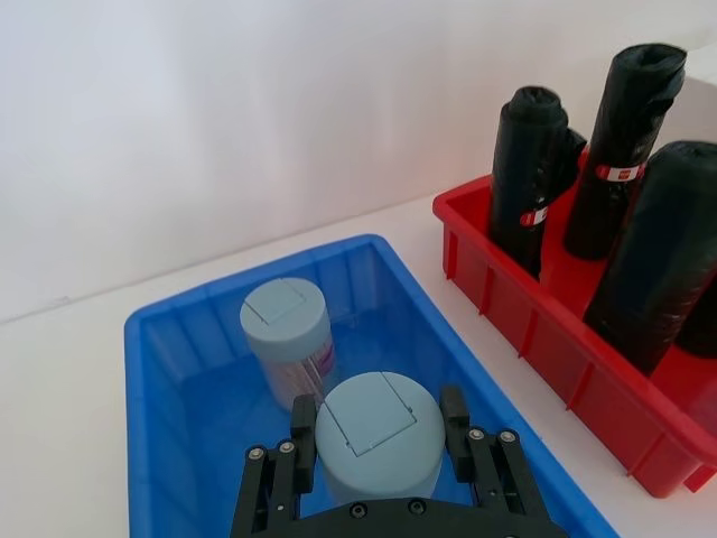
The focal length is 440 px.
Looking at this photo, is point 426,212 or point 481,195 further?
point 426,212

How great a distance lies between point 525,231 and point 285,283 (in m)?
0.157

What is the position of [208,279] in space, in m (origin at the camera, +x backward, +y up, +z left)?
(-0.393, -0.015, 0.135)

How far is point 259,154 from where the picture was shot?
14.31 inches

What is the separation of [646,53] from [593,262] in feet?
0.524

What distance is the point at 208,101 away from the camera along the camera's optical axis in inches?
12.75

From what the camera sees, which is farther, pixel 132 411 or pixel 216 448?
pixel 216 448

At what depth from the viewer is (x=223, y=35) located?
0.303m

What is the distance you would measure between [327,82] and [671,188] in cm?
25.6

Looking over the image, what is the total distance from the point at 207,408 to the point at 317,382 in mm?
84

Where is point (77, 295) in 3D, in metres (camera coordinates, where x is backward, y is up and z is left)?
(-0.370, -0.027, 0.238)

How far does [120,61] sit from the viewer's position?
28.7cm

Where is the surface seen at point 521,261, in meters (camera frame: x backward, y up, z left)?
(-0.302, 0.001, -0.110)

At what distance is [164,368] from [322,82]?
241 mm

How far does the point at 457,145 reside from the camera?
0.442 m

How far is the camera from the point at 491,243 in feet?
0.973

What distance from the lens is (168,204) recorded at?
1.168 feet

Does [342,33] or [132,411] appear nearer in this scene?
[132,411]

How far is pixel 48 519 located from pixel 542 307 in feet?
1.024

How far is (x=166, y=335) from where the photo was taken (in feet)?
0.922

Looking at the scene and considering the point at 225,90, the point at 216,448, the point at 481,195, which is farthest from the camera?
the point at 481,195

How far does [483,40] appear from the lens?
0.386 meters

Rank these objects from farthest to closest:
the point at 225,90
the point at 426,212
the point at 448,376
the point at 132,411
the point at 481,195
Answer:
the point at 426,212
the point at 481,195
the point at 225,90
the point at 448,376
the point at 132,411
